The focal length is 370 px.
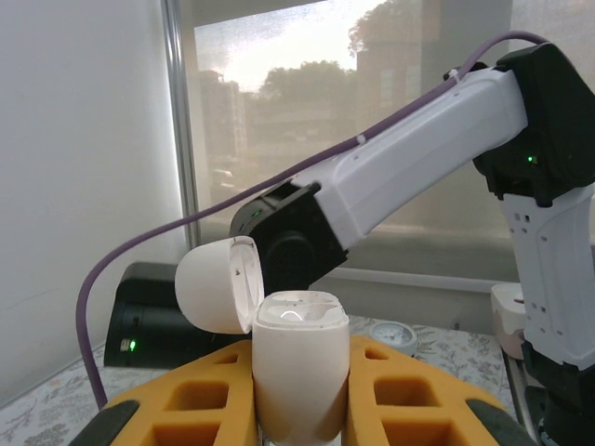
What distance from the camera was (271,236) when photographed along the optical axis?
0.231 metres

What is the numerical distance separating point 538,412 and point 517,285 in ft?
0.828

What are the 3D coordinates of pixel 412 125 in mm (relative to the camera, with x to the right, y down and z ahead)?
(85, -70, 262)

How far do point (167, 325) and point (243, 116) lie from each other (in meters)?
0.741

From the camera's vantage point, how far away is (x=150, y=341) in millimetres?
228

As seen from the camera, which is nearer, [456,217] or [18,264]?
[18,264]

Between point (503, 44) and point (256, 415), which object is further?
point (503, 44)

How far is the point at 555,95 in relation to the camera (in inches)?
10.34

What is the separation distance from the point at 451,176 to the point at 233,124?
522mm

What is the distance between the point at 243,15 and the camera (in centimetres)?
83.8

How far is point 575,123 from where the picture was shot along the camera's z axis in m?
0.272

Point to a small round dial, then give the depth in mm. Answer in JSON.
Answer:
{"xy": [395, 331], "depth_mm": 638}

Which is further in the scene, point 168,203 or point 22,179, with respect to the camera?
point 168,203

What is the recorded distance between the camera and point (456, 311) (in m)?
0.818

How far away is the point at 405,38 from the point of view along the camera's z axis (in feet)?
2.402

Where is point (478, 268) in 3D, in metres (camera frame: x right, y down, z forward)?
(0.397, 0.098, 0.782)

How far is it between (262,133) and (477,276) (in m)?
0.588

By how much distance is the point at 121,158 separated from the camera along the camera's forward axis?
794 millimetres
